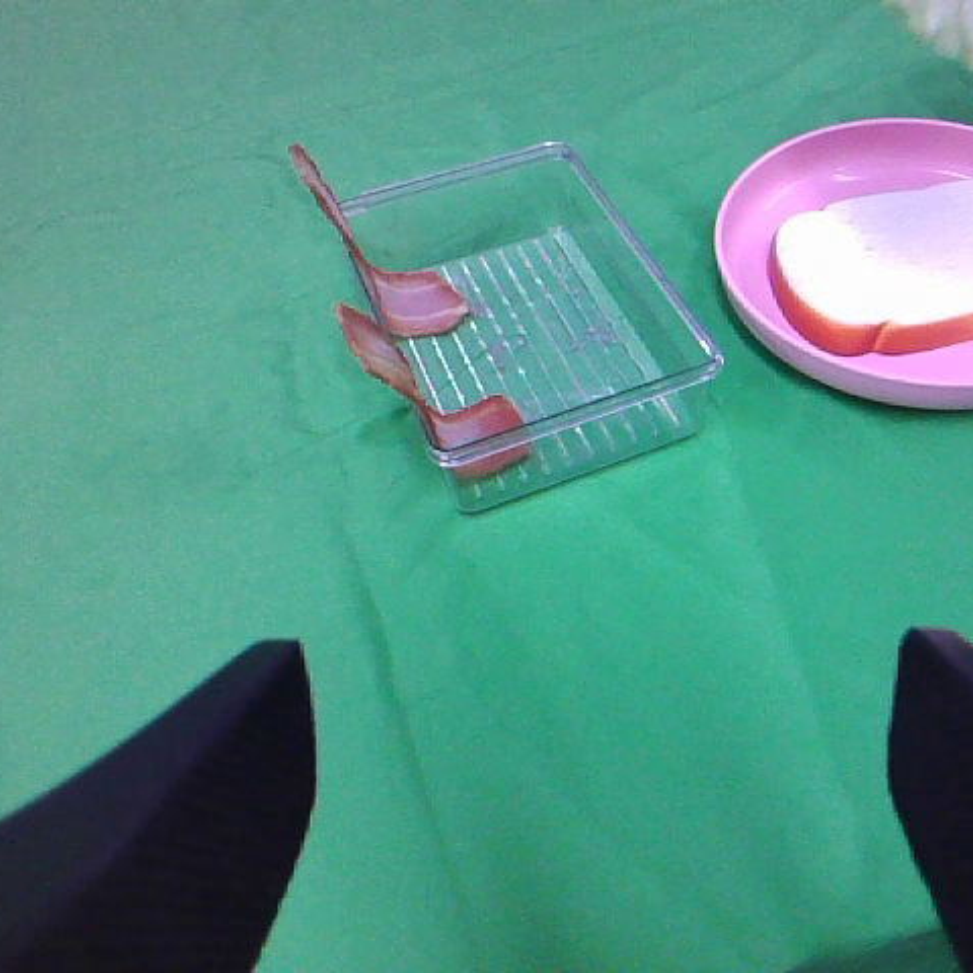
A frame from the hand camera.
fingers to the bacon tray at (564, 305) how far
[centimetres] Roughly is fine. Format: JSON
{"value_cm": 42}
